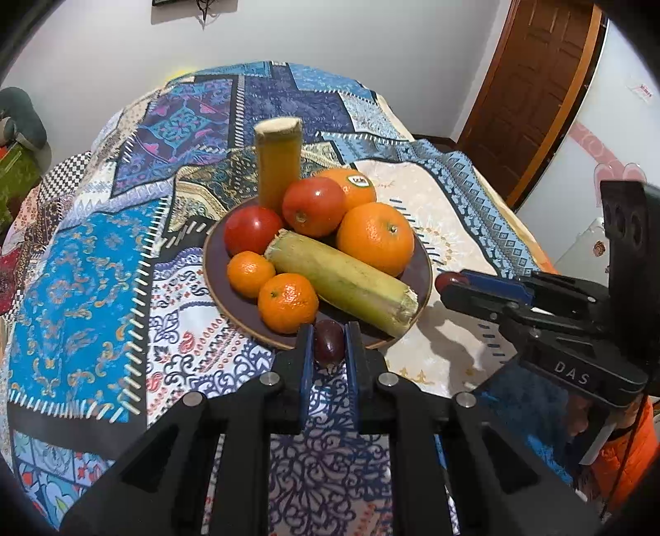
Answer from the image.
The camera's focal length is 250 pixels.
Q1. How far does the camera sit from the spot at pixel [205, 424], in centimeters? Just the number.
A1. 5.8

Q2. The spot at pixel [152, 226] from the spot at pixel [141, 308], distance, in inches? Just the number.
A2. 4.0

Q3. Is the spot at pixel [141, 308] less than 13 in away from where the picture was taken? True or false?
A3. true

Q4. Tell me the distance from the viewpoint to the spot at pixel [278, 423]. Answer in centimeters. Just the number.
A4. 6.5

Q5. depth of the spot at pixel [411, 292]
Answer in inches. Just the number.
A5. 5.8

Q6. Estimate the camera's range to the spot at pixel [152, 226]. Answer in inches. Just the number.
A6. 8.5

